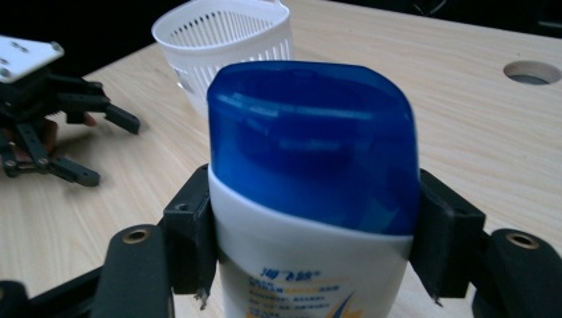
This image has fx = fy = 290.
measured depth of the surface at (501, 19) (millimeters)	1236
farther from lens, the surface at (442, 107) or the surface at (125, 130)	surface at (125, 130)
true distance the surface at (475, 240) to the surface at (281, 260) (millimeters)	46
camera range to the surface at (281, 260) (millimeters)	69
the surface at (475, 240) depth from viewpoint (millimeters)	68
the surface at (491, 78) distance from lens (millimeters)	310
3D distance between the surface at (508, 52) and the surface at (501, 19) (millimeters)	1228
